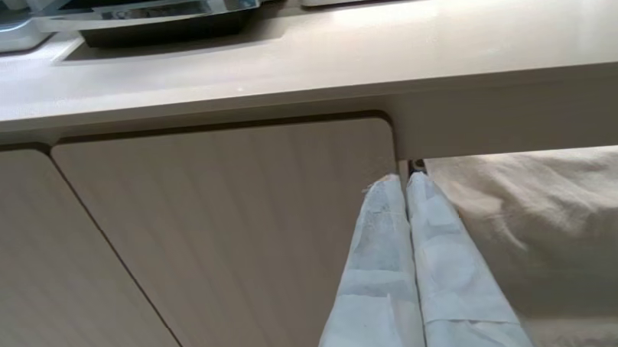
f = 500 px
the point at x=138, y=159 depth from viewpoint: 0.597 meters
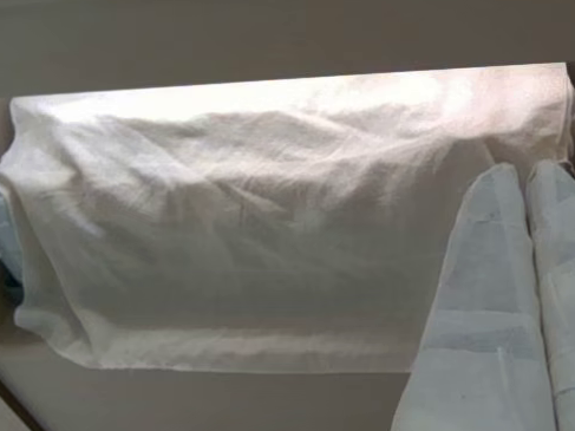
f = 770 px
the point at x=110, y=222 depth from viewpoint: 1.017 meters
